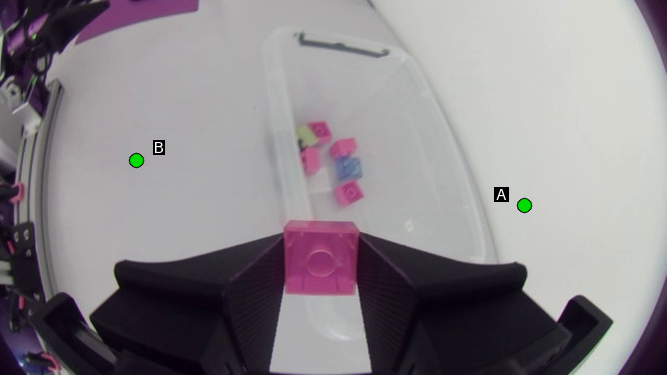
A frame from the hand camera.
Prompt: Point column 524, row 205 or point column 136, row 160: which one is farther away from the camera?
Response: point column 524, row 205

